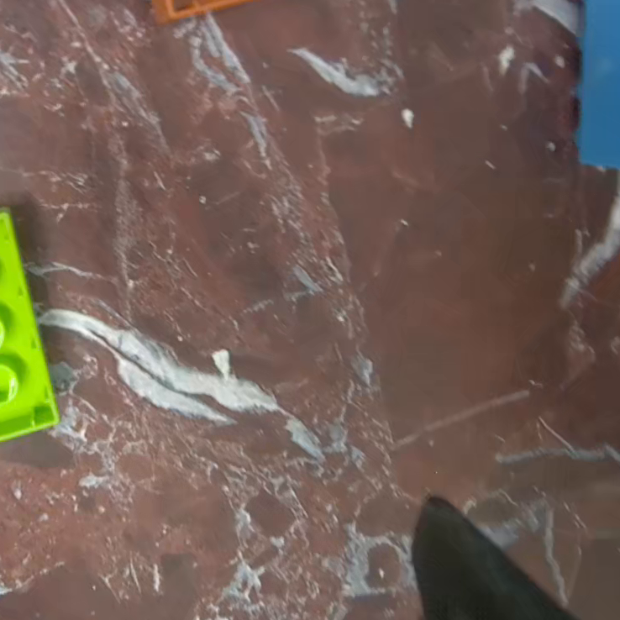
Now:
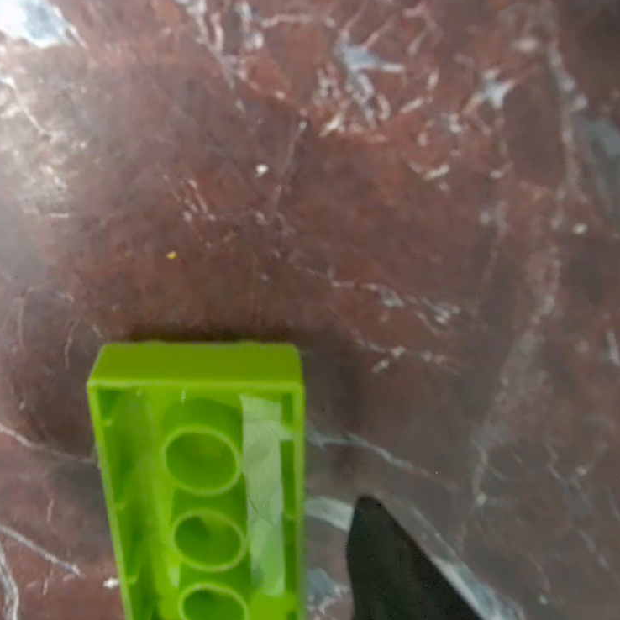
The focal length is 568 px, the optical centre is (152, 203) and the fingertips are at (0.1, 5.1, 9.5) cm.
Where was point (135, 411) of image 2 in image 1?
out of view
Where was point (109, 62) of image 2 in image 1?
out of view
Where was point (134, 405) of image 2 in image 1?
out of view
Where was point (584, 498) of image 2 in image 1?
[176, 267]
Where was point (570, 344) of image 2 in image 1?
[140, 182]
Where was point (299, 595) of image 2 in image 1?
[50, 373]
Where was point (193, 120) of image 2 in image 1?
out of view
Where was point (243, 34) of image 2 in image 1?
out of view
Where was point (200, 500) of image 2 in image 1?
out of view
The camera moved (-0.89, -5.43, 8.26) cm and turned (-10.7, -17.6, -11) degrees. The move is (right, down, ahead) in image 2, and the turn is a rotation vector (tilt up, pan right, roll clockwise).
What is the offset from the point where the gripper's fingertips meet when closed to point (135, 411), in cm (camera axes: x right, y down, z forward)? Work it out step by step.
Match in image 1: out of view, so can't triangulate
Depth by eye ≈ 9.3 cm
Right of the camera ≈ -0.3 cm
Down from the camera ≈ 3.2 cm
Offset = (right, down, depth) - fingertips = (-0.3, 3.2, 9.3) - (0.1, 5.1, 9.5) = (-0.4, -1.9, -0.2) cm
Between the fingers? maybe
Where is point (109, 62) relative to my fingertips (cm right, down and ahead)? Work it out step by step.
Match in image 1: out of view, so can't triangulate
Depth by eye ≈ 8.2 cm
Right of the camera = (x - centre x) × depth / focal length = (109 - 152) × 8.2 / 568 = -0.6 cm
Down from the camera = (y - centre y) × depth / focal length = (62 - 203) × 8.2 / 568 = -2.0 cm
Offset = (right, down, depth) - fingertips = (-0.6, -2.0, 8.2) - (0.1, 5.1, 9.5) = (-0.7, -7.1, -1.3) cm
Between the fingers? no
